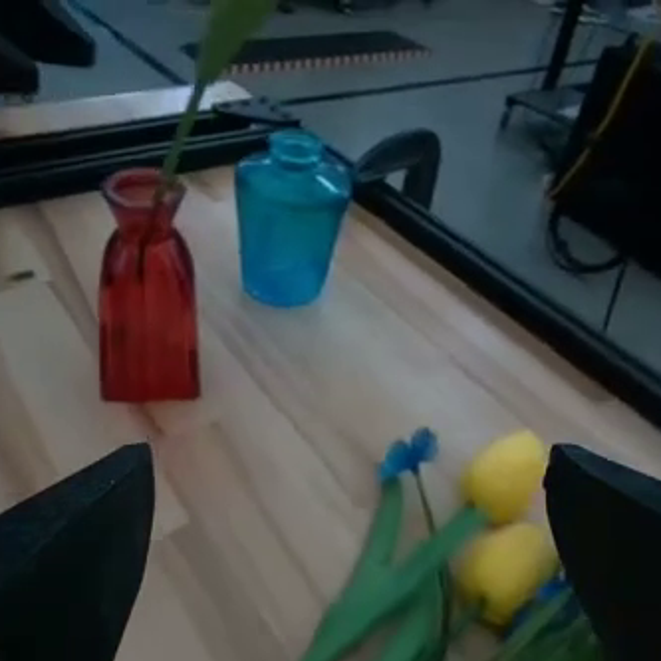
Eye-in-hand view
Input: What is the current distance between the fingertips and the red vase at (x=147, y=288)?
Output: 21.6 centimeters
